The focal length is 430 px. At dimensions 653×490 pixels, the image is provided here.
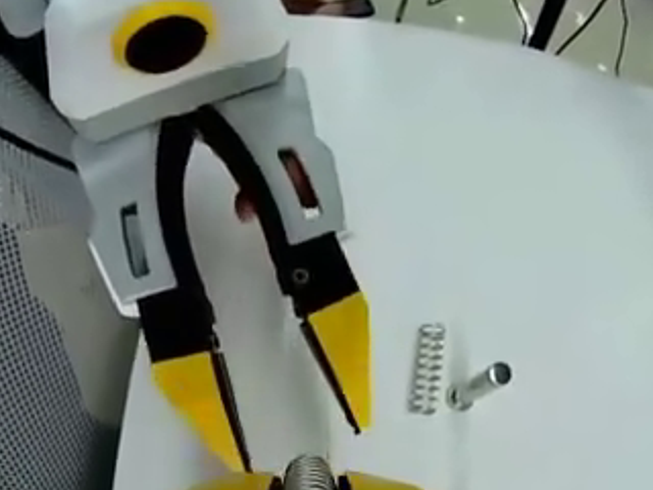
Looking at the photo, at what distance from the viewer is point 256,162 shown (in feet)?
0.47

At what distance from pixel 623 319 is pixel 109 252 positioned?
32.5 cm

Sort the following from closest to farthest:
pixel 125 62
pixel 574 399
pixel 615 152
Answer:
pixel 125 62, pixel 574 399, pixel 615 152

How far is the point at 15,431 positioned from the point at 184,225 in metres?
0.15

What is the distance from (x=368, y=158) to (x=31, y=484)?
31.2 cm

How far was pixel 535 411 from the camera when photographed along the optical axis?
8.93 inches

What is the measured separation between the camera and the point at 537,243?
0.952 ft

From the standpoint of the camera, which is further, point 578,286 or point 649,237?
point 649,237

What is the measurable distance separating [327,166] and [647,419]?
27.9 centimetres

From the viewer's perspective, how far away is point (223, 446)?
13.0 centimetres

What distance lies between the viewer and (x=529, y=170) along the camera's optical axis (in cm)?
32.8

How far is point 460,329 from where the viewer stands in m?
0.25

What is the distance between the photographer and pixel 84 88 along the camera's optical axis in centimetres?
10.1

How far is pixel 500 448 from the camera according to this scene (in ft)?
0.71

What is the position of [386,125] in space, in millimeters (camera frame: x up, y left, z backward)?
(98, -50, -343)

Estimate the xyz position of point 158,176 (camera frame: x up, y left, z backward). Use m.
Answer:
(0.024, 0.057, -0.139)

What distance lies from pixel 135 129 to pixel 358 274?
170mm

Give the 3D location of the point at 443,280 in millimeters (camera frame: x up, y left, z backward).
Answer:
(-22, -76, -271)

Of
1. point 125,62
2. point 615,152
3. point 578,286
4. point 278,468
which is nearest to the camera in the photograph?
point 125,62

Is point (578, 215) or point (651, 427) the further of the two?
point (578, 215)

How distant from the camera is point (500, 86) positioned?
38.6 cm

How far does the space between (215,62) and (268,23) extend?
0.02 m

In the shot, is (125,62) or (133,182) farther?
(133,182)
